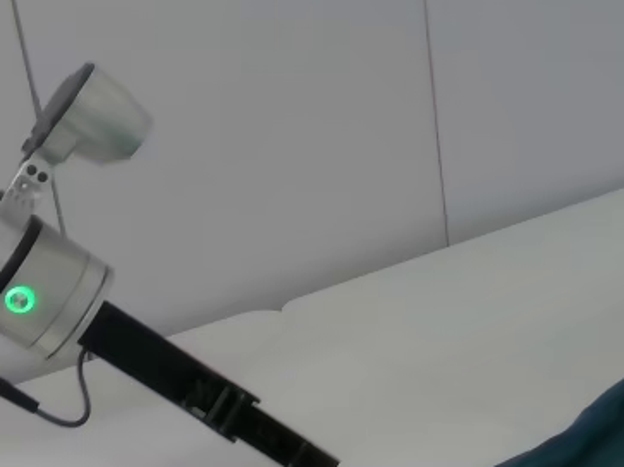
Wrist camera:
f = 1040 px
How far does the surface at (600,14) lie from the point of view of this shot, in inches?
43.7 inches
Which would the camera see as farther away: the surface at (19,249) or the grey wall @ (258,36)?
The grey wall @ (258,36)
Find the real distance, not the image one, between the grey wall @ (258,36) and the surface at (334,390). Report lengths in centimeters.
32.2 centimeters
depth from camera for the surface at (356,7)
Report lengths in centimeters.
94.4 centimeters
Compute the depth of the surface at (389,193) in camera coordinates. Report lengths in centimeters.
101.4 centimeters
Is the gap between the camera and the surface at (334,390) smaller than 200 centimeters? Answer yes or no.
Yes
